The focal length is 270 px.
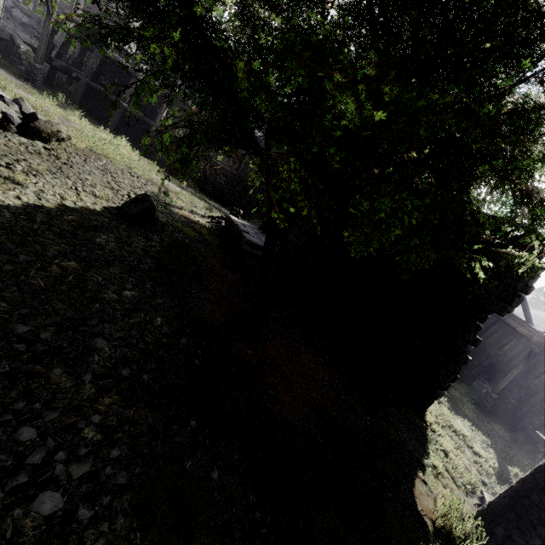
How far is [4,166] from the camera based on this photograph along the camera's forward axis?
7176 mm

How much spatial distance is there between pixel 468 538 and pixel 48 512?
7704 mm

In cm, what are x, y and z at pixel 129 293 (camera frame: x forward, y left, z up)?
(614, 321, -47)

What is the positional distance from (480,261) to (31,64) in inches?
955

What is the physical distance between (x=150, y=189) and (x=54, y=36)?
42.4ft

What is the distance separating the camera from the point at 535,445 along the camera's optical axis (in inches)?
561

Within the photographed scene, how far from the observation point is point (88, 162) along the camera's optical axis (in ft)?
36.2

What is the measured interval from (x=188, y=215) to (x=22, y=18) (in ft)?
99.8

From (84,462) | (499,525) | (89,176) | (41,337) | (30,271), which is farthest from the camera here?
(89,176)

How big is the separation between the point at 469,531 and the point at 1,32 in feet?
98.7

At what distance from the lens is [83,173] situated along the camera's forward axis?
9875 millimetres

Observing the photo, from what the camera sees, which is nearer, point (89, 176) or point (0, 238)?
point (0, 238)

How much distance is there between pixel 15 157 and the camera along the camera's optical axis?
25.7 feet

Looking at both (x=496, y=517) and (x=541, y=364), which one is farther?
(x=541, y=364)

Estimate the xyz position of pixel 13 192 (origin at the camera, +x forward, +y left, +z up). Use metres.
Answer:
(6.55, 6.23, 1.93)

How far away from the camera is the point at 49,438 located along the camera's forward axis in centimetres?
321

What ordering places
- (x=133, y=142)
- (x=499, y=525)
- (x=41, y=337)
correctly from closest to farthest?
(x=41, y=337) < (x=499, y=525) < (x=133, y=142)

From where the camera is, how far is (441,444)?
384 inches

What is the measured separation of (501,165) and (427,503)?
7392 millimetres

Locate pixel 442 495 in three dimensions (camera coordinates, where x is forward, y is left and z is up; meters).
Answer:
(6.75, -4.21, -5.51)

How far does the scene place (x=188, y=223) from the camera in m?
12.6

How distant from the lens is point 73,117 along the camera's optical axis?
15094 millimetres

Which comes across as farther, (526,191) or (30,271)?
(30,271)
